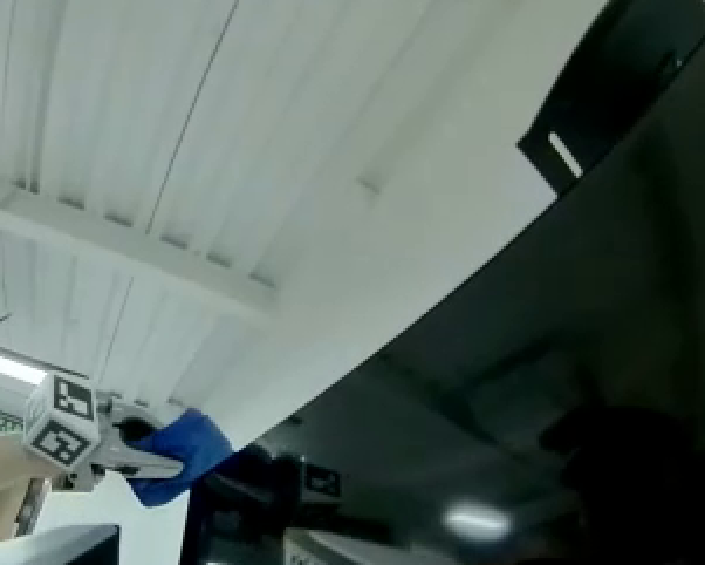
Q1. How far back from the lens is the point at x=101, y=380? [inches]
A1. 78.6 in.

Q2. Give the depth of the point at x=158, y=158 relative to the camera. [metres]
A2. 1.241 m.

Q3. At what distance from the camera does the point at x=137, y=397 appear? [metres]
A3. 2.158 m.

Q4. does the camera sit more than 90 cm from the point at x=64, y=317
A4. Yes.

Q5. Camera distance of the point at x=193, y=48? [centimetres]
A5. 104.9 cm.

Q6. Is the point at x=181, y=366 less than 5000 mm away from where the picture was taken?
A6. Yes.

